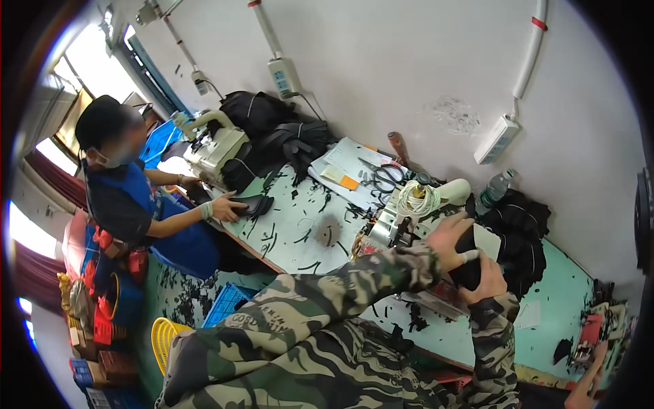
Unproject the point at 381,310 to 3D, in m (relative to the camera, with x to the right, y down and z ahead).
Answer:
(0.141, 0.260, 0.556)

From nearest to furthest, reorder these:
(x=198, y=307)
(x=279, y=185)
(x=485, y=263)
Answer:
(x=485, y=263) < (x=279, y=185) < (x=198, y=307)

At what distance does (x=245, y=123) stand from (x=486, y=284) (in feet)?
3.265

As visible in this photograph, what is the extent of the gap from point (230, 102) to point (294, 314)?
3.481 feet

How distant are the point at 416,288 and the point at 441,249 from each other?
0.265 ft

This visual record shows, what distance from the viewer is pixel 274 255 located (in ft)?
2.210

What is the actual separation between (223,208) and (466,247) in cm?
77.1

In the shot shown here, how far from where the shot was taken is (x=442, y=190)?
15.31 inches

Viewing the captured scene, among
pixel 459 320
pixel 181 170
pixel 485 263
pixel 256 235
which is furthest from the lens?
pixel 181 170

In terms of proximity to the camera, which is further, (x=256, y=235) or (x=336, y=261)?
(x=256, y=235)

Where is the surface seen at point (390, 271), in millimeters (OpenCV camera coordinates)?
(93, 82, 324)

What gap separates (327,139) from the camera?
75.6cm

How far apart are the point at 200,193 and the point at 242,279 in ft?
3.004

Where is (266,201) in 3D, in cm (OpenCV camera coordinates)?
(-23.7, -6.9, 72.5)

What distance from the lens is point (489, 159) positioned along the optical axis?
440 millimetres

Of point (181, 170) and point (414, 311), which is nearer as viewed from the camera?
point (414, 311)

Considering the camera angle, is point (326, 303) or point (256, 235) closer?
point (326, 303)

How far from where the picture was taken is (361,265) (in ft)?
1.191

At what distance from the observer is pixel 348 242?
25.79 inches

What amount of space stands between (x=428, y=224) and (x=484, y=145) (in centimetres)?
27.1

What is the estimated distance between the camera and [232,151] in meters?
0.748

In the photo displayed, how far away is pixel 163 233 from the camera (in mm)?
642

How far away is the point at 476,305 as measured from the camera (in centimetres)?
28.9
